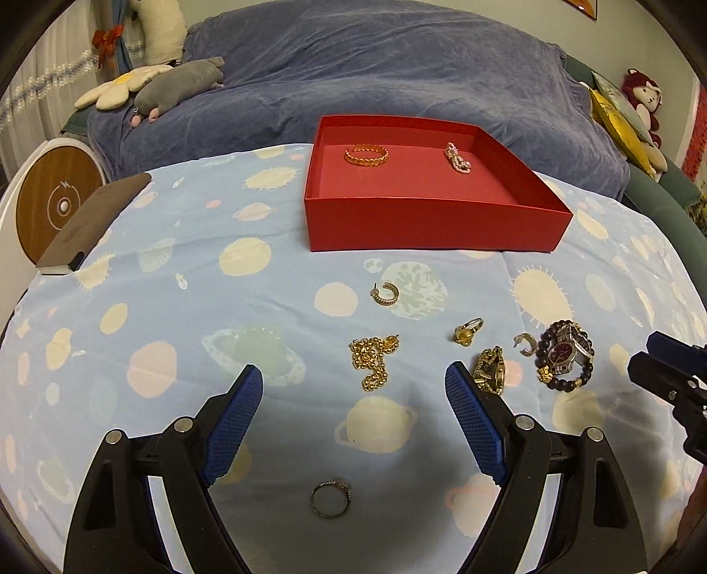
> I need to know which is nearer the camera, pixel <200, 191> or the red box at <433, 225>.
red box at <433, 225>
> I need to know which is nearer the camera, pixel <425, 180> or pixel <179, 301>.
pixel <179, 301>
> I need to know which is nearer the camera, the gold watch at <489, 371> or the pink beads at <458, 158>.
gold watch
> I need to know which is nearer the camera, pixel <413, 406> or pixel <350, 336>.
pixel <413, 406>
> I need to know which is nearer the camera, pixel <260, 352> or pixel <231, 266>.
pixel <260, 352>
> If you stretched a string from the pink beads at <458, 158> straight to the gold watch at <489, 371>, how long would it be in cm? A rough figure will do. Digits only.
30
